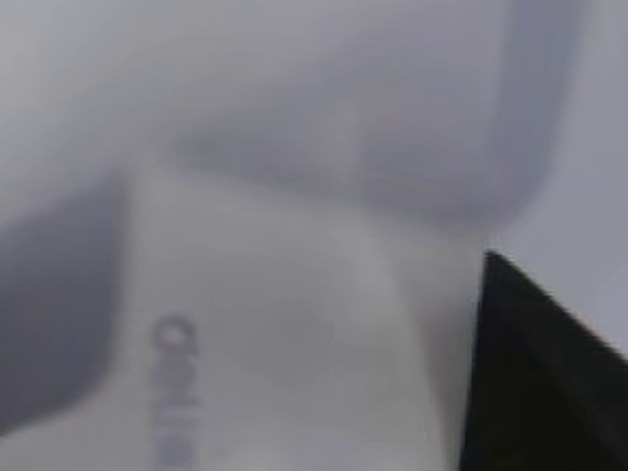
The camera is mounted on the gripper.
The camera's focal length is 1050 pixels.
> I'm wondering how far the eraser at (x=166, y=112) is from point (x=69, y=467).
Roughly 4.0 centimeters
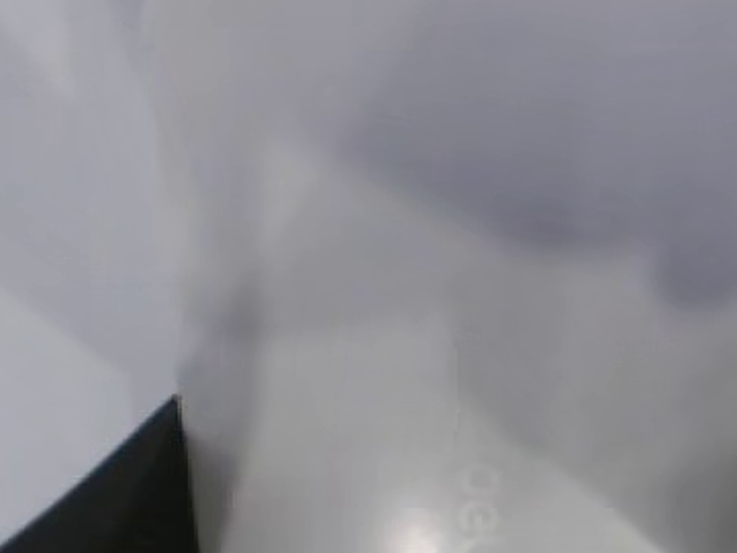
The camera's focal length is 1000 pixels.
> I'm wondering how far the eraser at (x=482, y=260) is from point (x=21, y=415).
Roughly 9.8 centimeters
